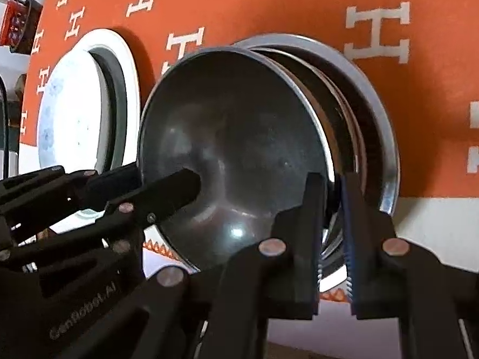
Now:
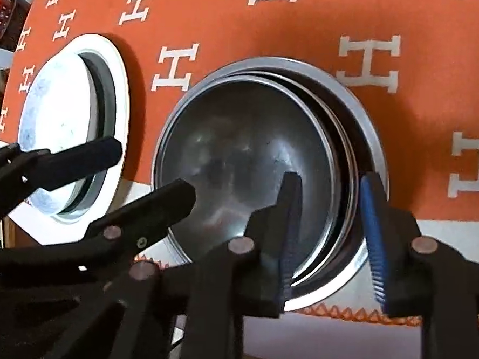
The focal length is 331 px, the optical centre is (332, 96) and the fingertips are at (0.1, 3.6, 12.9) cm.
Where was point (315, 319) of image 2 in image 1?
[335, 304]
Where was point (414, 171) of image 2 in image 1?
[429, 146]
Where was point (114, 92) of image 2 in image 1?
[124, 84]
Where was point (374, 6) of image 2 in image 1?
out of view
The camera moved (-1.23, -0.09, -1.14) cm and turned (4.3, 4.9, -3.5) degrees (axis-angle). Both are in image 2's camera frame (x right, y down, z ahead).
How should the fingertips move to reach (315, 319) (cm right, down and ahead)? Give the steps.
Match in image 1: (335, 304)
Lens distortion: large, but it mostly cancels out here
With the camera's turn undone = (335, 304) rotated by (-4.3, -4.9, 3.5) degrees = (292, 340)
Disparity in x = 292 - 315 = -23 px
Pixels from centre = 292 - 332 = -40 px
Depth = (focal length · move right - pixels from centre · move ahead) / disparity = (331 · (-1.23) - (-40) · (-1.14)) / (-23) = (-407.13 - 45.6) / (-23) = -452.73 / (-23) = 19.7 cm
Right of the camera ≈ -1.2 cm
Down from the camera ≈ 15.9 cm
Offset = (right, down, depth) - fingertips = (-1.2, 15.9, 19.7) - (0.1, 3.6, 12.9) = (-1.3, 12.3, 6.8) cm
If I closed now, would that point be between the fingertips? no
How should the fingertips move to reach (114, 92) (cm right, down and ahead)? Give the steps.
Match in image 1: (124, 84)
Lens distortion: too large to triangulate
Depth by eye ≈ 25.9 cm
Right of the camera ≈ -20.2 cm
Down from the camera ≈ -0.4 cm
Offset = (right, down, depth) - fingertips = (-20.2, -0.4, 25.9) - (0.1, 3.6, 12.9) = (-20.3, -4.0, 13.0) cm
If I closed now, would that point be between the fingertips? no
